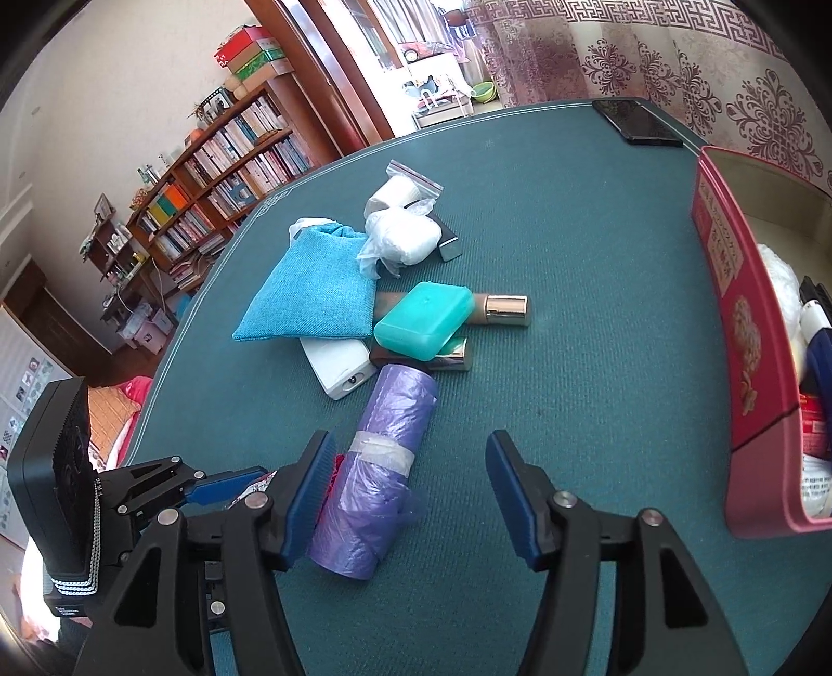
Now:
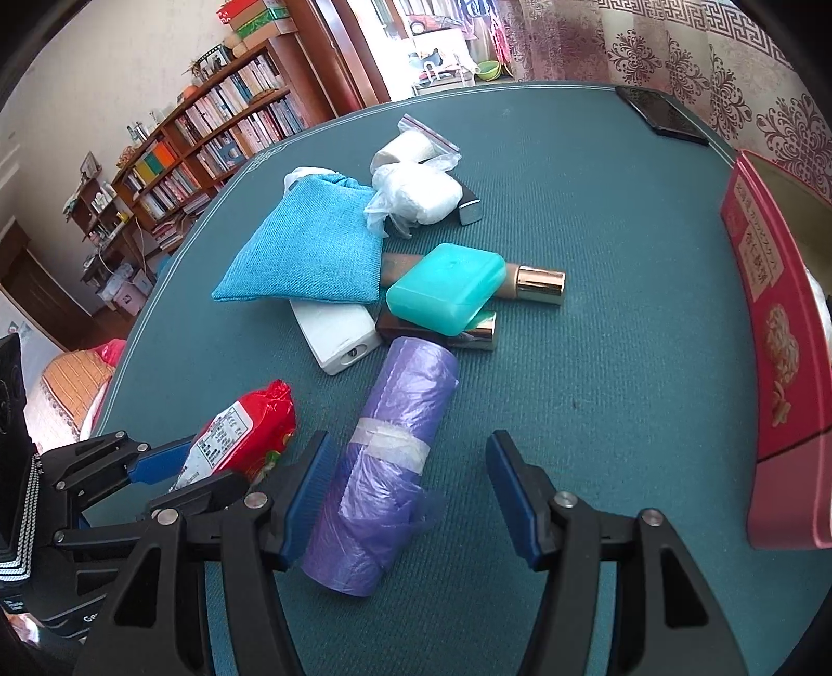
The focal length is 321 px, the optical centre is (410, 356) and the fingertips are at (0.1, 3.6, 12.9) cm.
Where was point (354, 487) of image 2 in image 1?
[350, 486]
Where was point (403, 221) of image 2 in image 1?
[392, 263]
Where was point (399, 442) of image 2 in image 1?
[386, 449]
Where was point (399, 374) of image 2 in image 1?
[385, 394]
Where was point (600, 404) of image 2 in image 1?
[563, 410]
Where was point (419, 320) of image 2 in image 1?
[401, 349]
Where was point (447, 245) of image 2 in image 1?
[424, 284]
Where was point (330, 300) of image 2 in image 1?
[331, 337]
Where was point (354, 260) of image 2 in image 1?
[350, 302]
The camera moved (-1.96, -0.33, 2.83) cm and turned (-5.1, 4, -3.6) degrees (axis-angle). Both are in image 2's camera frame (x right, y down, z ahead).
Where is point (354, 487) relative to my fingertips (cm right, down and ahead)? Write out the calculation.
Same point in image 1: (350, 486)
Lens distortion: small
With the camera's turn undone = (350, 486) rotated by (5.1, -4, 3.6) degrees = (322, 451)
Disparity in y = 451 - 487 = -36 px
Pixels from centre = 451 - 356 = 95 px
Depth = (focal length * move down - pixels from centre * move ahead) / disparity = (321 * (-0.33) - 95 * 2.83) / (-36) = (-105.93 - 268.85) / (-36) = -374.78 / (-36) = 10.4 cm
Right of the camera ~ -1.9 cm
Down from the camera ~ 4.6 cm
Offset = (right, down, depth) - fingertips = (-1.9, 4.6, 10.4) - (0.1, 3.6, 12.9) = (-2.0, 1.0, -2.5) cm
Between the fingers? maybe
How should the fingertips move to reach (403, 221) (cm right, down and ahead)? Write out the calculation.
Same point in image 1: (392, 263)
Lens distortion: small
With the camera's turn undone = (392, 263) rotated by (5.1, -4, 3.6) degrees = (376, 229)
Disparity in x = 376 - 403 = -27 px
Pixels from centre = 376 - 410 = -34 px
Depth = (focal length * move right - pixels from centre * move ahead) / disparity = (321 * (-1.96) - (-34) * 2.83) / (-27) = (-629.16 - (-96.22)) / (-27) = -532.94 / (-27) = 19.7 cm
Right of the camera ~ -0.4 cm
Down from the camera ~ -8.8 cm
Offset = (right, down, depth) - fingertips = (-0.4, -8.8, 19.7) - (0.1, 3.6, 12.9) = (-0.5, -12.4, 6.8) cm
Between the fingers? no
